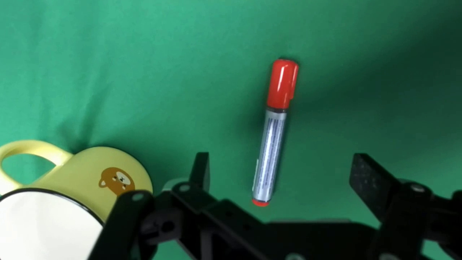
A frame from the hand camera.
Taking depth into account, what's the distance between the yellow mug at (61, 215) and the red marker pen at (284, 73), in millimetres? around 183 millimeters
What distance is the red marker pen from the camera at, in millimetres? around 197 millimeters
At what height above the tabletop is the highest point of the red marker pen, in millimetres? around 16 millimeters
